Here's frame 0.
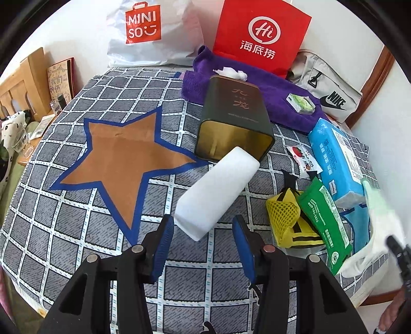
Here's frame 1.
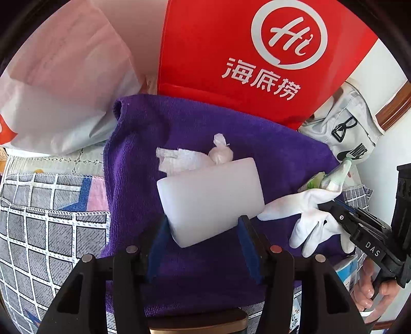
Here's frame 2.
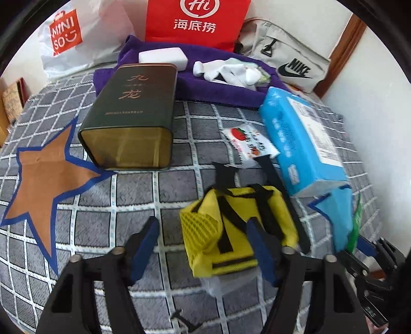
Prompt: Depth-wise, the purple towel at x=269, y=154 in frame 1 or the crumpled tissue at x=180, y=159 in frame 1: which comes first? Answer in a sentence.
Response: Comparing the purple towel at x=269, y=154 in frame 1 and the crumpled tissue at x=180, y=159 in frame 1, the smaller distance from the camera belongs to the crumpled tissue.

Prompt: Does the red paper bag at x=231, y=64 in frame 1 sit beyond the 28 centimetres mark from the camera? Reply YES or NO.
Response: NO

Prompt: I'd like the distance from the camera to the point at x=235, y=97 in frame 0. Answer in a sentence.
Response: In camera coordinates, the point at x=235, y=97 in frame 0 has a depth of 16.6 centimetres.

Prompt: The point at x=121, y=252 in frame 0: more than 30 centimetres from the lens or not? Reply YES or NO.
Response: NO

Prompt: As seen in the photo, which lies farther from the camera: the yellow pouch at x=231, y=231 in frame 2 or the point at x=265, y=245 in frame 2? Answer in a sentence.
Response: Measured from the camera, the farther of the yellow pouch at x=231, y=231 in frame 2 and the point at x=265, y=245 in frame 2 is the yellow pouch at x=231, y=231 in frame 2.

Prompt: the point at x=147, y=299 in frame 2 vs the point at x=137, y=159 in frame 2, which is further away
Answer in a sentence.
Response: Of the point at x=147, y=299 in frame 2 and the point at x=137, y=159 in frame 2, the one farther from the camera is the point at x=137, y=159 in frame 2.

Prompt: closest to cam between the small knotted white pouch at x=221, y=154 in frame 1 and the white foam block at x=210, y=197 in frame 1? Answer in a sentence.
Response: In the comparison between the small knotted white pouch at x=221, y=154 in frame 1 and the white foam block at x=210, y=197 in frame 1, the closer to the camera is the white foam block.

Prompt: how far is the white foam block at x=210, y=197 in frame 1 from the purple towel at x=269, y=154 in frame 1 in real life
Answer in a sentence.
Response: In the real scene, the purple towel at x=269, y=154 in frame 1 and the white foam block at x=210, y=197 in frame 1 are separated by 14.0 centimetres, point to point.

